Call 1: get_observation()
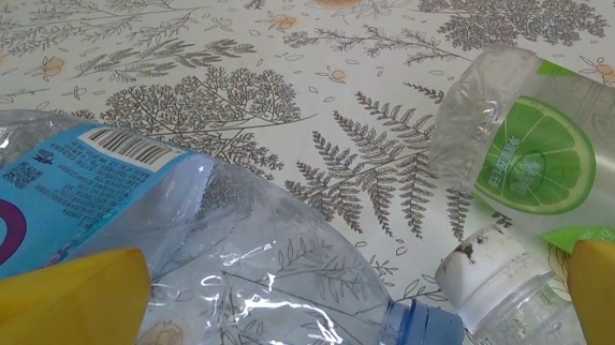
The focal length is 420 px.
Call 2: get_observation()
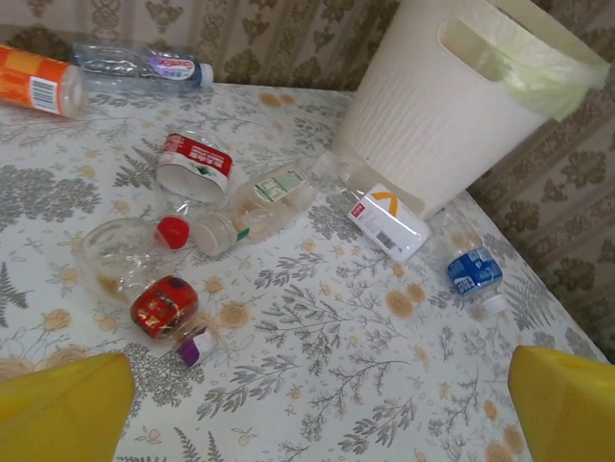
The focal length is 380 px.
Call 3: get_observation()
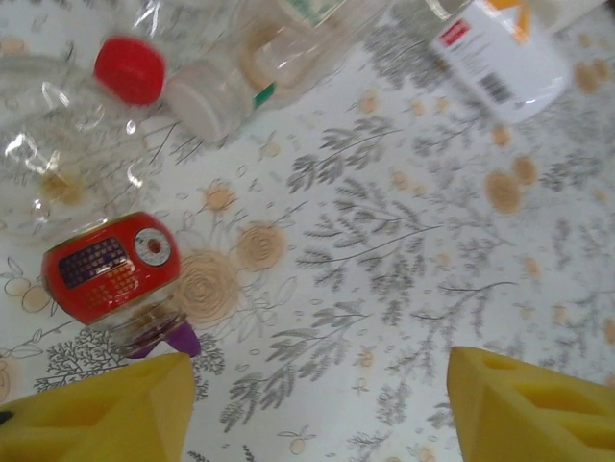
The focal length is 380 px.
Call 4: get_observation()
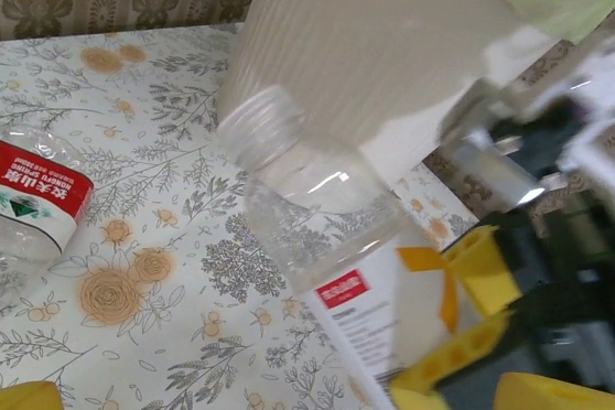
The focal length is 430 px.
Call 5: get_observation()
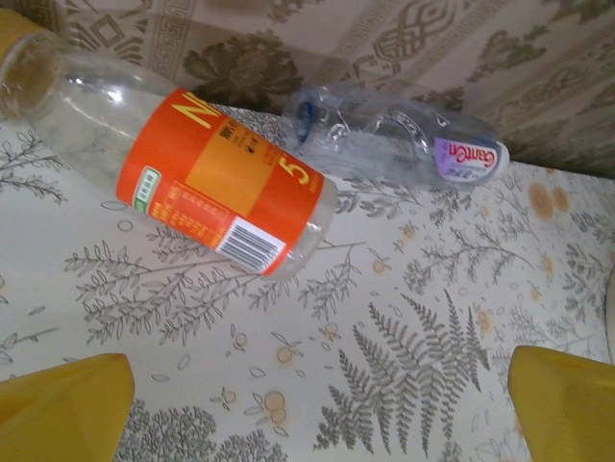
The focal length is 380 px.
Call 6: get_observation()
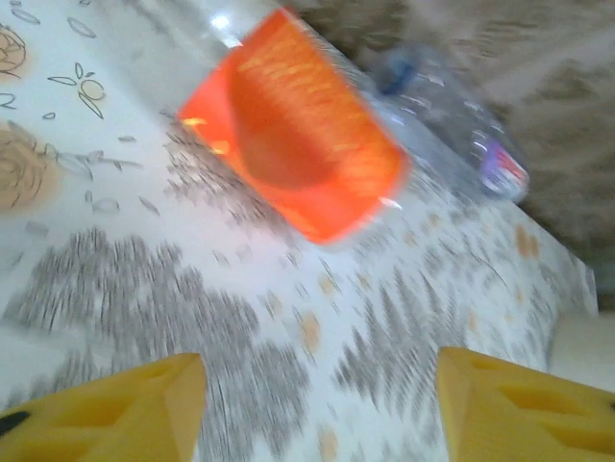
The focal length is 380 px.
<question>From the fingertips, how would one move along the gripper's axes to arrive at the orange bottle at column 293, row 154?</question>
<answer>Left by 0.008 m, up by 0.038 m, forward by 0.064 m</answer>
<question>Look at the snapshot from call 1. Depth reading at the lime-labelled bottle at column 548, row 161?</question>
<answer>0.144 m</answer>
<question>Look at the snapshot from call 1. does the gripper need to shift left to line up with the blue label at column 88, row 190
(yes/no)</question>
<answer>Yes</answer>
